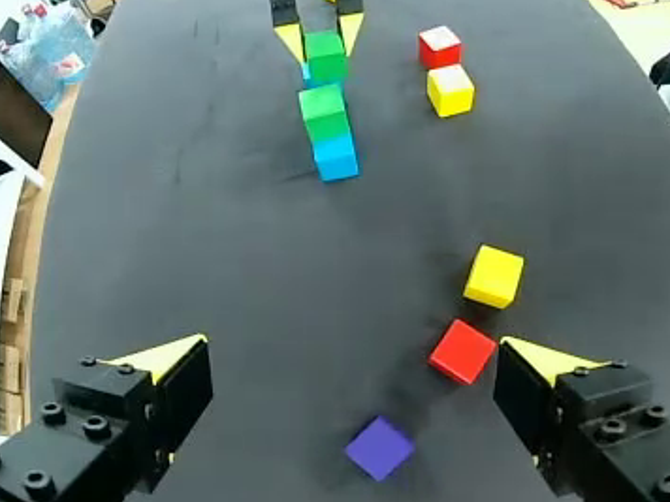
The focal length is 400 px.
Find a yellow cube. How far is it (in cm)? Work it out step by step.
Location: (495, 273)
Edges: (485, 305), (503, 251)
Span in pixels = sqrt((503 - 485)^2 + (305 - 251)^2) = 57 px
True span ≈ 3.7 cm
Distance = focal length * true span / span in pixels = 400 * 3.7 / 57 = 26.0 cm
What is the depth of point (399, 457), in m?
0.194
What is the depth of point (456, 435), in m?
0.220
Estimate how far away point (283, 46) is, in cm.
40.9
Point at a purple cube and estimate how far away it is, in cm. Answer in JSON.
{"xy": [379, 446], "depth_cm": 20.0}
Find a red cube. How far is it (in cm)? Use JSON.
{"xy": [463, 350], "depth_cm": 22.1}
